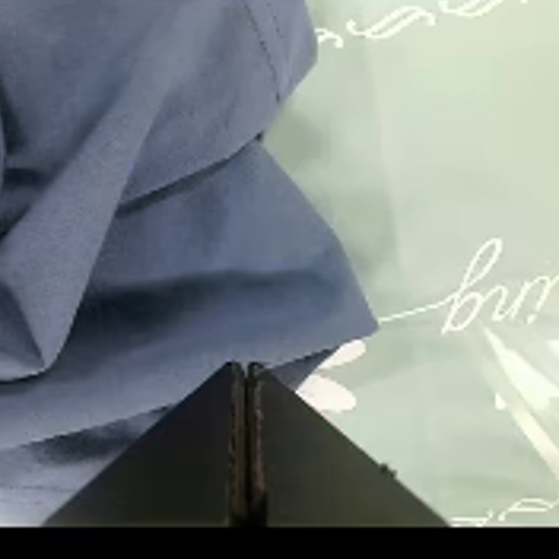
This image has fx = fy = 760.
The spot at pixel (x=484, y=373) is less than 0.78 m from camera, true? Yes
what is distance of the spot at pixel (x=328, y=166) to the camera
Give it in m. 0.293 m, roughly.
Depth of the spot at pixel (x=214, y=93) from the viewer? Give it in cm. Depth: 27.6 cm.
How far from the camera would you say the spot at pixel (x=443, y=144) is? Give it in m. I'd estimate 0.297 m.
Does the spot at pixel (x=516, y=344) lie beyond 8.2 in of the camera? Yes
